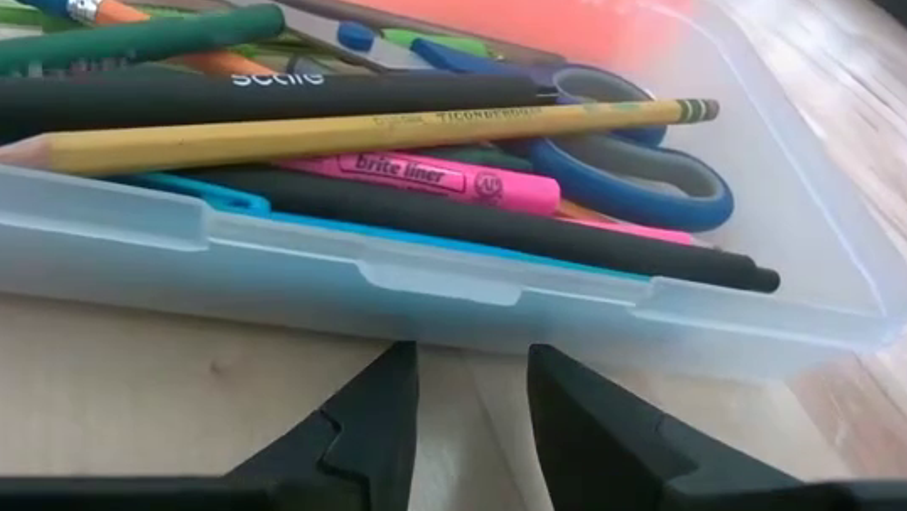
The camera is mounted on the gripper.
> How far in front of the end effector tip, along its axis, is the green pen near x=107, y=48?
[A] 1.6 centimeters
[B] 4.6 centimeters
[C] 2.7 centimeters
C
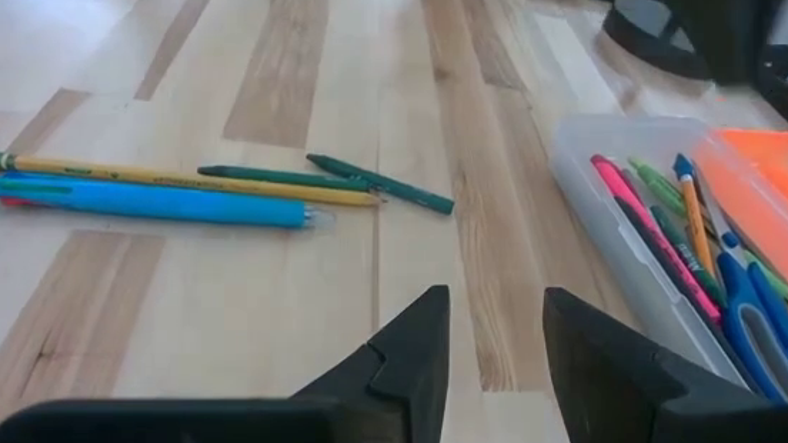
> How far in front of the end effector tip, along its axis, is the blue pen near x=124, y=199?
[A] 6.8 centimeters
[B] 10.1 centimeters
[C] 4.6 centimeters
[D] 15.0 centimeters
B
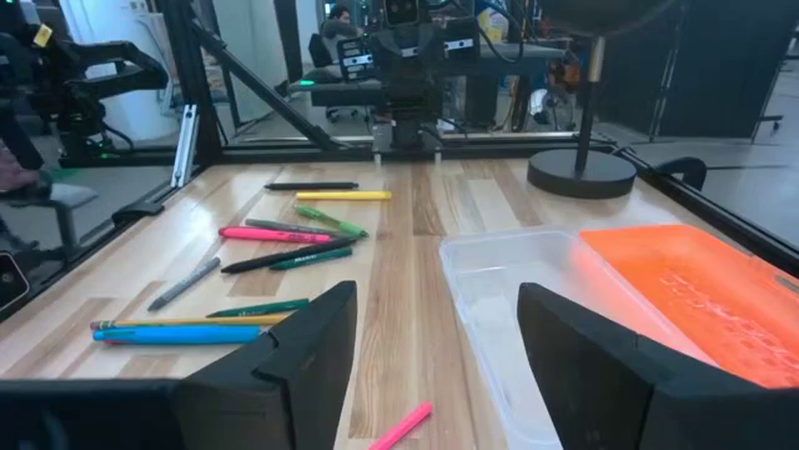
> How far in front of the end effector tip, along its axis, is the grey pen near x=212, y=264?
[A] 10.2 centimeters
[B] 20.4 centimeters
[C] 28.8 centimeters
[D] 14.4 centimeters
C
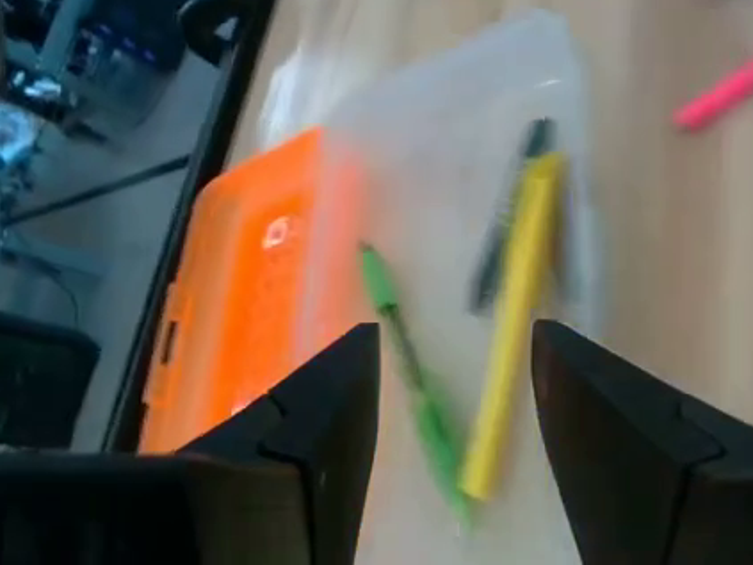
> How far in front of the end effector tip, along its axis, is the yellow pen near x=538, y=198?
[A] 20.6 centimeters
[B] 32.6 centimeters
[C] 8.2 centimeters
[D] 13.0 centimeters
D
